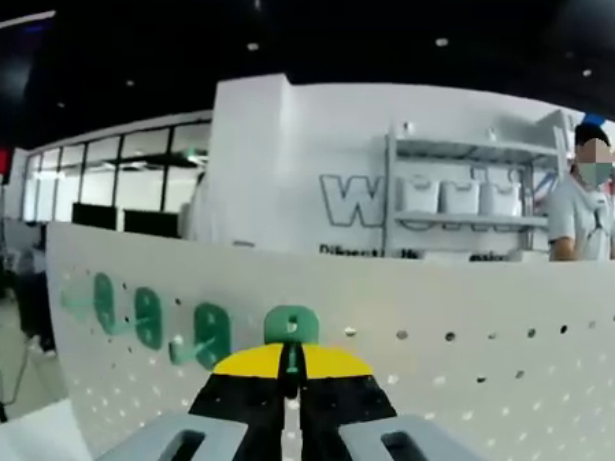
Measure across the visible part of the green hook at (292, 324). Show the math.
Real size: about 2.5 cm
Endpoints: (263, 324), (318, 324)
Size in pixels = 318 - 263 = 55 px
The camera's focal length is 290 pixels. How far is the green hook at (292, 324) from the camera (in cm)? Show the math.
Distance = focal length * real size / size in pixels = 290 * 2.5 / 55 = 13.2 cm
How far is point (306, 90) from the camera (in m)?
2.775
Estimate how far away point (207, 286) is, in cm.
15.6
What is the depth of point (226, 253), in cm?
15.4
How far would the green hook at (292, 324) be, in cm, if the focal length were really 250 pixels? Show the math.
Distance = focal length * real size / size in pixels = 250 * 2.5 / 55 = 11.4 cm
